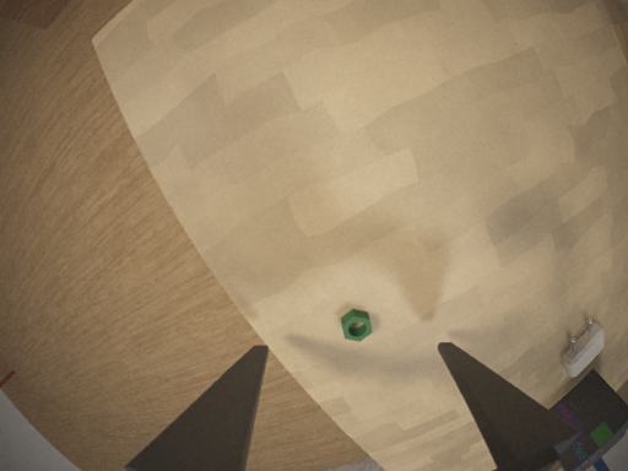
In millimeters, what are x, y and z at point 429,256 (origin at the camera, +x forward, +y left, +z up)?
(115, -51, -9)

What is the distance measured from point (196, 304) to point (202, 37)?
94.1 centimetres

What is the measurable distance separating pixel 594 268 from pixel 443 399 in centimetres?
13.4

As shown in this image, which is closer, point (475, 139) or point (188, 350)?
point (475, 139)

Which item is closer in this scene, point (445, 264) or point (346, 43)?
point (346, 43)

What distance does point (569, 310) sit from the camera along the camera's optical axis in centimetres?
12.6

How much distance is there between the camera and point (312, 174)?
10.6 cm

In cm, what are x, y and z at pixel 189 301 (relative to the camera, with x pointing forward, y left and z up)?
(89.2, 43.3, -22.8)

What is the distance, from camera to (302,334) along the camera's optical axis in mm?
127

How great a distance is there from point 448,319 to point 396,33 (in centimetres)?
13.2

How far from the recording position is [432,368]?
0.442ft

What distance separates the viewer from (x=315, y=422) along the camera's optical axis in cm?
107.4

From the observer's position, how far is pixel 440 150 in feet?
0.33

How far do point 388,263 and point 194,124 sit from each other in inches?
3.90

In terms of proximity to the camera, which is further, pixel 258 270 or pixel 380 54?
pixel 258 270

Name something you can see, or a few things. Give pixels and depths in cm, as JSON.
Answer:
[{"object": "nut", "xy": [359, 330], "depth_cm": 12.3}, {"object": "charger", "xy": [584, 348], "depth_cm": 12.2}, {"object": "box", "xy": [573, 406], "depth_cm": 13.9}]

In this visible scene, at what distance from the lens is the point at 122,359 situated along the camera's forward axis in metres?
1.00

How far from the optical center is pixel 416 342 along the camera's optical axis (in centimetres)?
12.9
